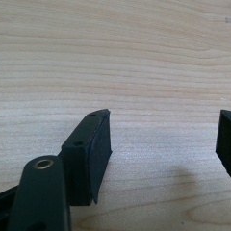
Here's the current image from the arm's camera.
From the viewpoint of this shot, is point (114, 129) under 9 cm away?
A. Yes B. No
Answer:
B. No
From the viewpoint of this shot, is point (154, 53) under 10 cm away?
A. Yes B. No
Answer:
B. No
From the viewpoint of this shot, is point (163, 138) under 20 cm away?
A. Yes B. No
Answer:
A. Yes
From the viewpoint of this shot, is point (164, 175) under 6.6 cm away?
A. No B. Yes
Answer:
A. No
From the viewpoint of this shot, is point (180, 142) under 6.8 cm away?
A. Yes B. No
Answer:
B. No
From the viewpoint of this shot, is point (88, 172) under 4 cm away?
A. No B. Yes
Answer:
A. No
